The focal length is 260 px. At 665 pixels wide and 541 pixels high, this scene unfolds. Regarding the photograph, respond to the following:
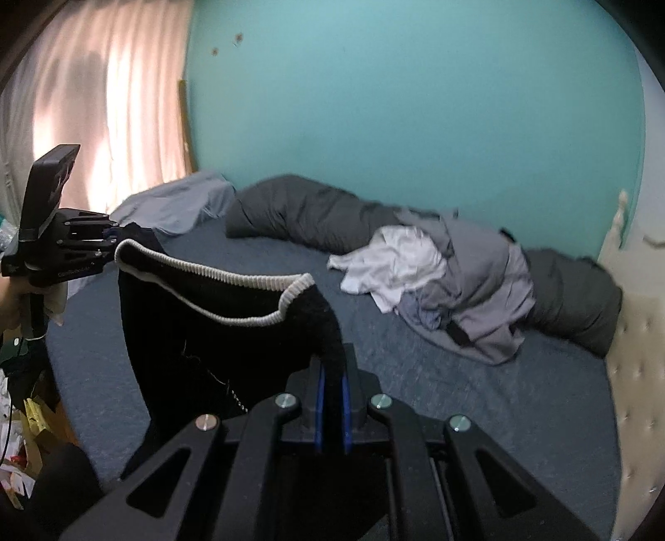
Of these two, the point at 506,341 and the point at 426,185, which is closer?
the point at 506,341

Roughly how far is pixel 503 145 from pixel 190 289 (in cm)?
116.5

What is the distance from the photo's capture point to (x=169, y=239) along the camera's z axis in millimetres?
1101

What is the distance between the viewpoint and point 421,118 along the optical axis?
34.92 inches

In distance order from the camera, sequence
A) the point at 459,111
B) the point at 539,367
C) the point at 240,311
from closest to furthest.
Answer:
the point at 240,311, the point at 539,367, the point at 459,111

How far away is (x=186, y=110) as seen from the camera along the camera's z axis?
147.4 centimetres

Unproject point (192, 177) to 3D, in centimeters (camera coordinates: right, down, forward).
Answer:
(-98.0, -76.1, 148.0)

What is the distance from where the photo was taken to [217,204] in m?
1.360

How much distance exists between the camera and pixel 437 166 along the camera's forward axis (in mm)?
967

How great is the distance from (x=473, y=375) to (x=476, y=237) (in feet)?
1.354

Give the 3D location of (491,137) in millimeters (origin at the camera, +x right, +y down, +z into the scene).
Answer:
(656, -616, 773)

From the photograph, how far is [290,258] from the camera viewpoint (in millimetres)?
1011

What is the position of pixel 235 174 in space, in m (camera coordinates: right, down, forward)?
(-0.671, -0.780, 1.563)

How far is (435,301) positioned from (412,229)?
27.4cm

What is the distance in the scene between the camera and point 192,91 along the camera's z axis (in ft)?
4.523

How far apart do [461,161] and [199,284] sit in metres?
1.125

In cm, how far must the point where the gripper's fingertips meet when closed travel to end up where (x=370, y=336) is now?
59.5

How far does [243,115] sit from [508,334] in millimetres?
1777

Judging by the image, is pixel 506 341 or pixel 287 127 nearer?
pixel 506 341

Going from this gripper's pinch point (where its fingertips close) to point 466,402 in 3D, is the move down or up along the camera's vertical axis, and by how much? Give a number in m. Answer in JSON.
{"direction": "down", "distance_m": 0.248}

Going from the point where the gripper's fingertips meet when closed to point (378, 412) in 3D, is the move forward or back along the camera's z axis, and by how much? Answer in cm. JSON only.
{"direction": "back", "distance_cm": 5.7}

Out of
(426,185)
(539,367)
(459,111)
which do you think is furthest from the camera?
(426,185)

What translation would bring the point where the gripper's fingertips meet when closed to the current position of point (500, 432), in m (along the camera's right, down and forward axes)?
(0.396, 0.308, 0.305)

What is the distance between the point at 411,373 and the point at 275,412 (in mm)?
602

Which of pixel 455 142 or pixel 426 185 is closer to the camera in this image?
pixel 455 142

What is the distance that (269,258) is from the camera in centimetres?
100.6

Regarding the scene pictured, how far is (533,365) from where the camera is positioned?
0.577 metres
